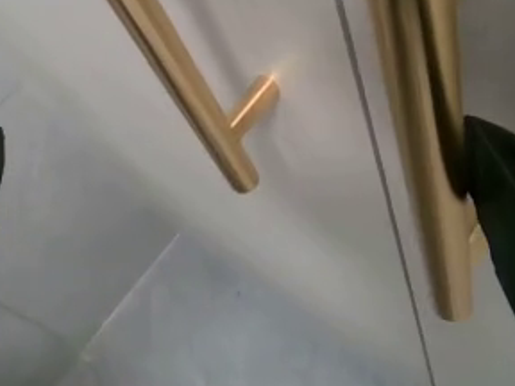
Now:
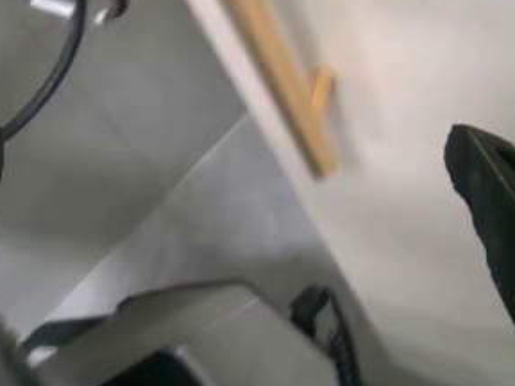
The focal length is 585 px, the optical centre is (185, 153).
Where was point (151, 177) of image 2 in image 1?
[58, 340]
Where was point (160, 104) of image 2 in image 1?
[58, 265]
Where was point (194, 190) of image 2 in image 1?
[110, 348]
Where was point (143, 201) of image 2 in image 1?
[53, 364]
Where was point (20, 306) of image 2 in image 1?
out of view
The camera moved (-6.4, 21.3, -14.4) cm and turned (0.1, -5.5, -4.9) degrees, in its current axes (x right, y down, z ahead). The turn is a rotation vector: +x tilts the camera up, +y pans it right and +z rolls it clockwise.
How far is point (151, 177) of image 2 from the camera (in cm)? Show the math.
Match in image 1: (58, 340)
Lens distortion: small
Without the rotation = (58, 340) rotated by (-0.1, 5.5, 4.9) degrees = (100, 329)
Disparity in y = 329 - 177 = 152 px
Pixels from centre = 329 - 153 = 176 px
Depth = (focal length × move down - pixels from centre × move ahead) / disparity = (585 × 21.3 - 176 × (-14.4)) / 152 = (12460.5 - (-2534.4)) / 152 = 14994.9 / 152 = 98.7 cm
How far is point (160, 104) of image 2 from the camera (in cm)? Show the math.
Match in image 1: (58, 265)
Lens distortion: small
Without the rotation = (58, 265) rotated by (-0.1, 5.5, 4.9) degrees = (107, 255)
Disparity in y = 255 - 104 = 151 px
Pixels from centre = 255 - 153 = 102 px
Depth = (focal length × move down - pixels from centre × move ahead) / disparity = (585 × 21.3 - 102 × (-14.4)) / 151 = (12460.5 - (-1468.8)) / 151 = 13929.3 / 151 = 92.2 cm
